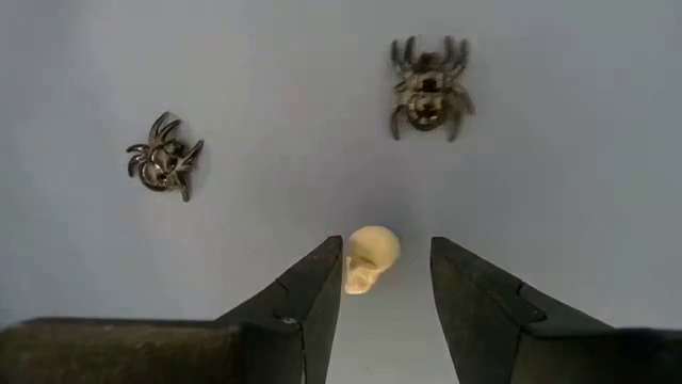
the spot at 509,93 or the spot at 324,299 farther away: spot at 509,93
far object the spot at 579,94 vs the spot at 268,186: spot at 268,186
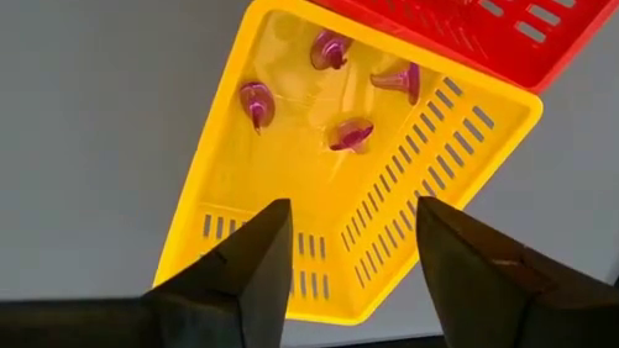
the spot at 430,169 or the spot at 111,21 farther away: spot at 430,169
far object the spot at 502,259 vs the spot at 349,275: spot at 349,275
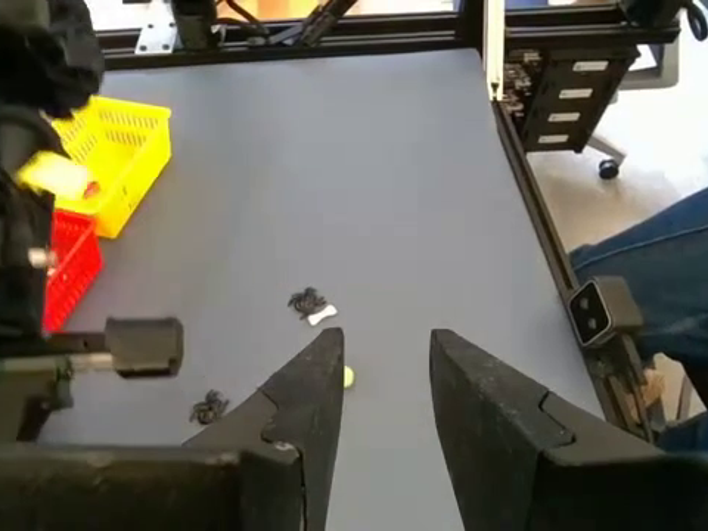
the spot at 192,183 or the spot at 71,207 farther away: spot at 192,183
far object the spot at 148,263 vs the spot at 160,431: spot at 148,263
